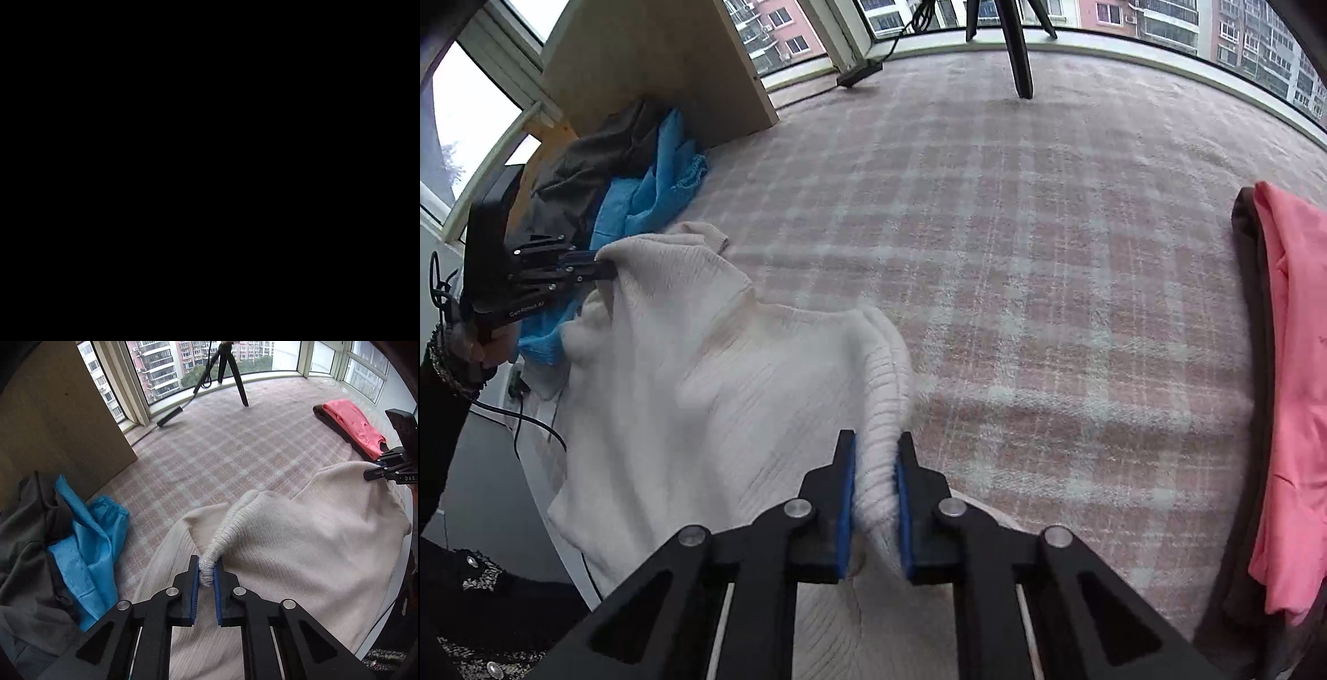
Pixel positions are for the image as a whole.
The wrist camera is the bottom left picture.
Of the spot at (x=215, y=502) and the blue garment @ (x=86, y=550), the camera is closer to the blue garment @ (x=86, y=550).
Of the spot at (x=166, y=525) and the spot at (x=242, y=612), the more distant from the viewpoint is the spot at (x=166, y=525).
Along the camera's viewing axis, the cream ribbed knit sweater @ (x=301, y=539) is 5.6 inches out.
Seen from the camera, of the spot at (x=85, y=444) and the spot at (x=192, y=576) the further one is the spot at (x=85, y=444).
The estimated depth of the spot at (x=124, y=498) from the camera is 9.5 inches.
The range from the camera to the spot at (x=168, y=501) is 9.1 inches.
